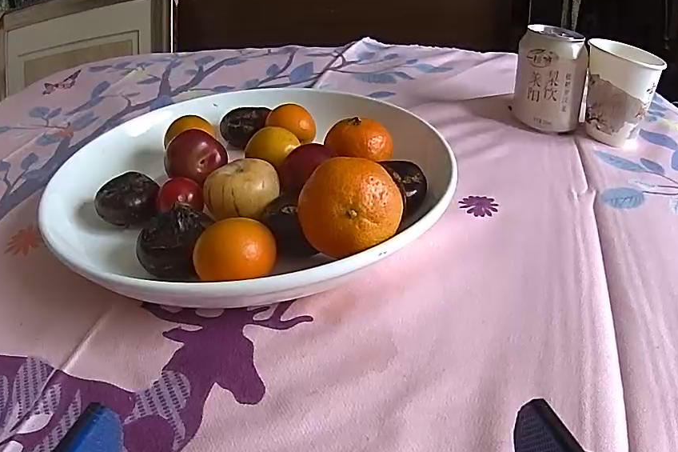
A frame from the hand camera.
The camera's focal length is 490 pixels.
For the large orange near column 349, row 201, the width is 4.7 centimetres.
Comparing how far the drink can near column 549, row 56 and the white plate are from the camera, the nearer is the white plate.
The small orange near column 234, row 251 is at a depth of 21.4 centimetres.
